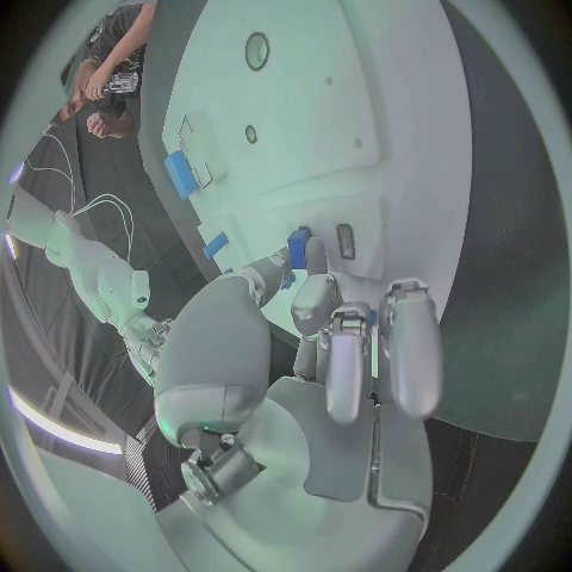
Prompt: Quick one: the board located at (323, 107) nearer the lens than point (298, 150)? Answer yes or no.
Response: yes

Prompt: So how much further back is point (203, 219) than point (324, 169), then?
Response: 0.186 m

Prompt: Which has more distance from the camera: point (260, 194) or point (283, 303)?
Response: point (283, 303)

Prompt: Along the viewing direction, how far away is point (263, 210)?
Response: 0.156 m

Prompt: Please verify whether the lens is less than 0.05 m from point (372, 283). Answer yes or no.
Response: no

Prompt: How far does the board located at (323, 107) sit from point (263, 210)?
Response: 0.101 m

